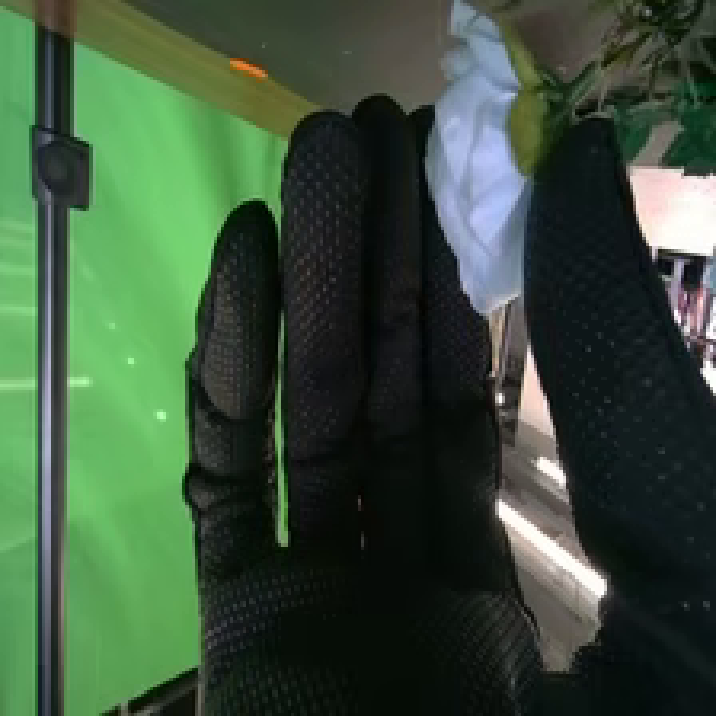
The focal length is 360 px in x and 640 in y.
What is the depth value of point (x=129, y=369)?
40.4 inches.

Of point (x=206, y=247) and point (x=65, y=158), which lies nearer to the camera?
Point (x=65, y=158).

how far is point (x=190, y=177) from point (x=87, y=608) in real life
29.7 inches.

